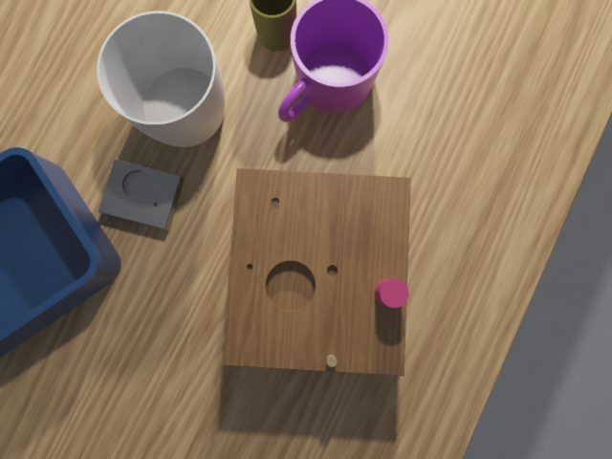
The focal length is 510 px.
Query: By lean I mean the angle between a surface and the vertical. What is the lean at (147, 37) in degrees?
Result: 2°.
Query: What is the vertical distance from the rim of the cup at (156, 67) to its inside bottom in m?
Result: 0.091 m.
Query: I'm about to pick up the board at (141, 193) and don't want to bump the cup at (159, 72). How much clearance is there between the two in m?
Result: 0.026 m.
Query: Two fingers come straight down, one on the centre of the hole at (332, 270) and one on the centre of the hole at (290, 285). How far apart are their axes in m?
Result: 0.037 m.
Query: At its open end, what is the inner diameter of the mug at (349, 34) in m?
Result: 0.078 m.
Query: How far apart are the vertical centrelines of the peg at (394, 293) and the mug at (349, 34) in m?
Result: 0.222 m.
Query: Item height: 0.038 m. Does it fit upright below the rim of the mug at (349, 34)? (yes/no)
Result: Yes.
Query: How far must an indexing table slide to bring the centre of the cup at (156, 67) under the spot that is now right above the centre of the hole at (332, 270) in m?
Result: 0.222 m.
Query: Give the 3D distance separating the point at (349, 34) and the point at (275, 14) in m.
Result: 0.083 m.
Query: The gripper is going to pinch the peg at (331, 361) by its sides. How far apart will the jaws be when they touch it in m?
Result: 0.008 m.
